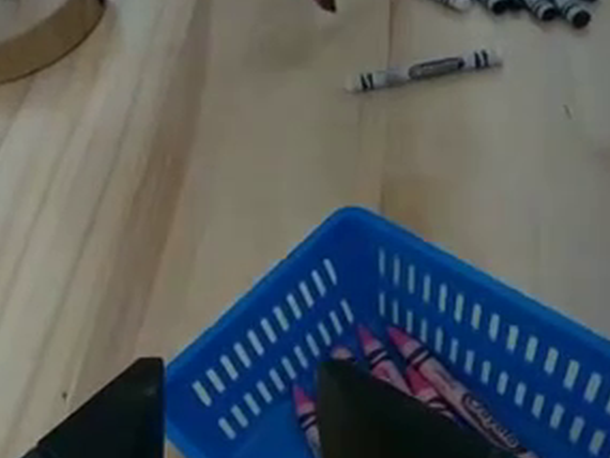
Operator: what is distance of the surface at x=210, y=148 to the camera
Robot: 40.4 centimeters.
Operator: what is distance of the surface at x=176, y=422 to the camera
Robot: 23.6 centimeters.
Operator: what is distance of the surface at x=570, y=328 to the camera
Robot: 22.6 centimeters.
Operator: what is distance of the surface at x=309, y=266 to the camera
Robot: 27.0 centimeters.
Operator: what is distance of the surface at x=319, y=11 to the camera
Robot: 47.0 centimeters.
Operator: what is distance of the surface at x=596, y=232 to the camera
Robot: 31.8 centimeters.
